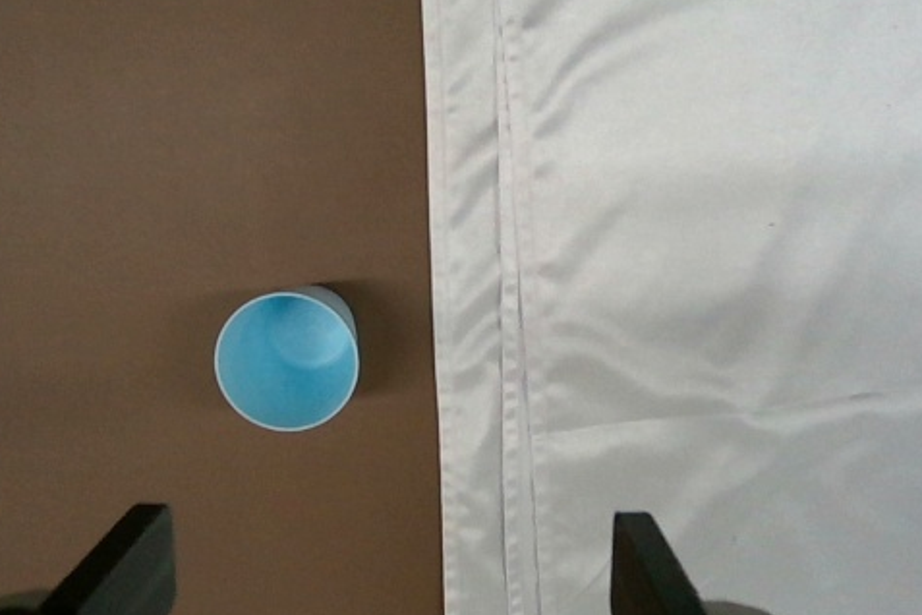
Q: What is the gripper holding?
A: Nothing, it is open and empty.
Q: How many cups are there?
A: One cup.
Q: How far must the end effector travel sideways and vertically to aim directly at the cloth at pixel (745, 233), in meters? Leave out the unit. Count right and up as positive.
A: (+0.202, +0.053)
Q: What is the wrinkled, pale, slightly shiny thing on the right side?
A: It is a white or light grey cloth with a stitched hem.
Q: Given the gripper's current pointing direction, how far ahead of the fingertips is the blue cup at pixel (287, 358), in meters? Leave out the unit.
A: 0.313
